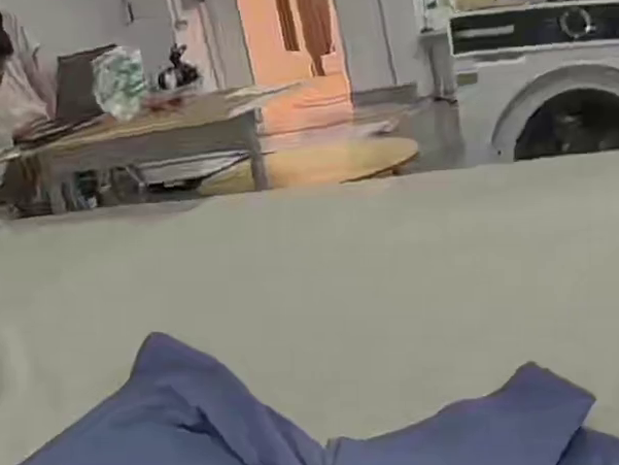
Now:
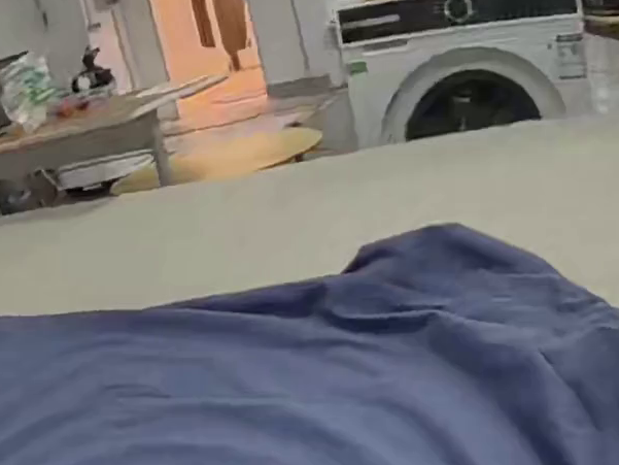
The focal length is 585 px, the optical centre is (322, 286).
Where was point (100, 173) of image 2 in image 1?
[182, 171]
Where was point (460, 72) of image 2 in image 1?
[573, 90]
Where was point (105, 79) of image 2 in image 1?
[191, 77]
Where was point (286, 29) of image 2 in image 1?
[374, 36]
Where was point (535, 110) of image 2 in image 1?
out of view
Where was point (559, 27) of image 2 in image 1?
out of view
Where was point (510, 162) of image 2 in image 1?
out of view
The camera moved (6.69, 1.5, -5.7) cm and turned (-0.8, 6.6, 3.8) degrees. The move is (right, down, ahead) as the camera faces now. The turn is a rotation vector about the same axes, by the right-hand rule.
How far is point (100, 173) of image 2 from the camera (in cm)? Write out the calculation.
In image 1: (182, 171)
Lens distortion: too large to triangulate
Estimated depth: about 375.7 cm
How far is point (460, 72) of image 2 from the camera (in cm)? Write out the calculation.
In image 1: (573, 90)
Lens distortion: too large to triangulate
Estimated depth: about 131.0 cm
